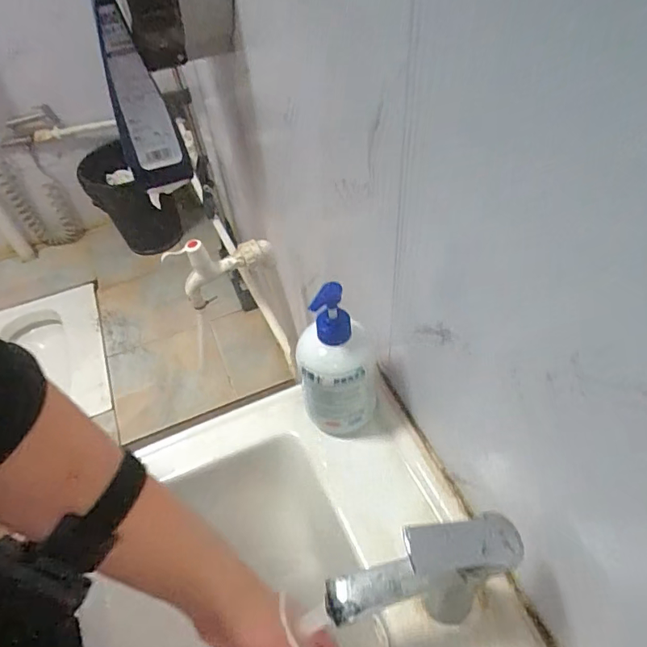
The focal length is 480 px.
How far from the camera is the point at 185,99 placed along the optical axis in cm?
108.0

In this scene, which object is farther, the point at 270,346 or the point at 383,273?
the point at 270,346

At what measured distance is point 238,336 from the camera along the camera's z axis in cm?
131.3

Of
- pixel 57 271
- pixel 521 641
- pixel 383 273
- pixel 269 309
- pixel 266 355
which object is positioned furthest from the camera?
pixel 57 271

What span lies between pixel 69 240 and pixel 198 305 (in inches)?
46.30

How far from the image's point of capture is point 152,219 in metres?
1.536

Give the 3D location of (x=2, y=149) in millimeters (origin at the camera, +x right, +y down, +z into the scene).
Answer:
(-976, -529, 1476)

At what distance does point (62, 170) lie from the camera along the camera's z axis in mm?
1551

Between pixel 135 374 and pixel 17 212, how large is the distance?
76.5 cm

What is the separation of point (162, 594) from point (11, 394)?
167 mm

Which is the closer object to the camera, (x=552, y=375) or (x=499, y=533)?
(x=499, y=533)

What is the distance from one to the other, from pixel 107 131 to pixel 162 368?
740 mm

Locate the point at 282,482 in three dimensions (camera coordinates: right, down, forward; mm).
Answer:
(-43, 170, 517)

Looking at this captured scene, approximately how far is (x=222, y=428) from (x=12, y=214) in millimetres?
1470

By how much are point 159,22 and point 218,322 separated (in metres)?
0.812

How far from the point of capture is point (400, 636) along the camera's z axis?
399mm

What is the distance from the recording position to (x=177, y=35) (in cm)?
67.3

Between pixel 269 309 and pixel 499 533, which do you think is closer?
pixel 499 533

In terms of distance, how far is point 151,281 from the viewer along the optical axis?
1638 millimetres

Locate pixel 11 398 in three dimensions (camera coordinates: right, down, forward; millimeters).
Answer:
(-196, 47, 304)

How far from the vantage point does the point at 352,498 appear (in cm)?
49.8

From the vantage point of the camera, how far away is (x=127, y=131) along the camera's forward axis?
2.342ft

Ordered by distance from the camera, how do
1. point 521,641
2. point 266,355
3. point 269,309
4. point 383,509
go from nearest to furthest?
point 521,641 < point 383,509 < point 269,309 < point 266,355
